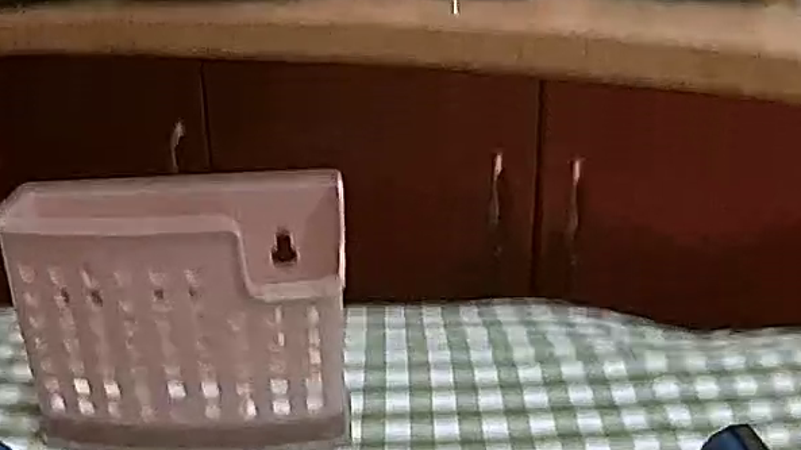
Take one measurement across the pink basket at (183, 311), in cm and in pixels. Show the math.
Real size ≈ 15.5 cm
Opposite edges: (166, 178), (179, 448)
Size in the image = sqrt((179 - 166)^2 + (448 - 178)^2) = 270 px
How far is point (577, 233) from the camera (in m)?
0.76
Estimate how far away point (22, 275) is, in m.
0.42
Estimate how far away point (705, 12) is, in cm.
82.4
